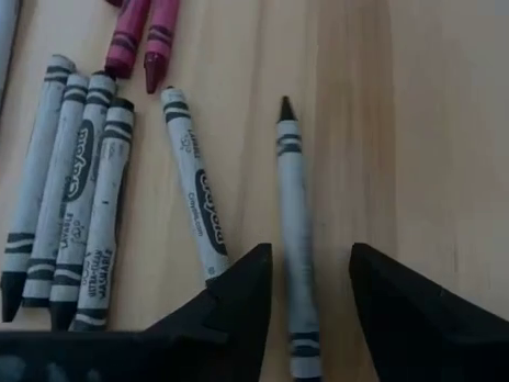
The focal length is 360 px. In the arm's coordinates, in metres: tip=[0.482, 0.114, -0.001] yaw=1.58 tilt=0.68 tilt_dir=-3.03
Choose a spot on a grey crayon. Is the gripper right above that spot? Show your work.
Grey crayon: at (100, 255)
Going straight down, the gripper lands at: (319, 261)
Offset right in the image: about -0.067 m
Offset up in the image: about 0.001 m
Image right, in the arm's axes = (cos(yaw), sin(yaw)) = (cos(1.58), sin(1.58)) = (-0.009, 1.000)
Image up, in the arm's axes = (-sin(yaw), cos(yaw)) = (-1.000, -0.009)
Move = offset right * image right + offset up * image up = -0.067 * (-0.009, 1.000) + 0.001 * (-1.000, -0.009) = (0.000, -0.067) m
Goal = tip + move = (0.482, 0.114) + (0.000, -0.067) = (0.482, 0.047) m
Distance to move = sqrt(0.000^2 + (-0.067)^2) = 0.067 m
Lined up (within 0.02 m)? 0.067 >= 0.02, so no
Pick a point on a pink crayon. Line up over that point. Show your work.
Pink crayon: at (116, 47)
Going straight down, the gripper lands at: (319, 261)
Offset right in the image: about -0.070 m
Offset up in the image: about 0.074 m
Image right, in the arm's axes = (cos(yaw), sin(yaw)) = (cos(1.58), sin(1.58)) = (-0.009, 1.000)
Image up, in the arm's axes = (-sin(yaw), cos(yaw)) = (-1.000, -0.009)
Move = offset right * image right + offset up * image up = -0.070 * (-0.009, 1.000) + 0.074 * (-1.000, -0.009) = (-0.073, -0.071) m
Goal = tip + move = (0.482, 0.114) + (-0.073, -0.071) = (0.409, 0.043) m
Distance to move = sqrt((-0.073)^2 + (-0.071)^2) = 0.102 m
Lined up already (within 0.02 m)? 0.102 >= 0.02, so no
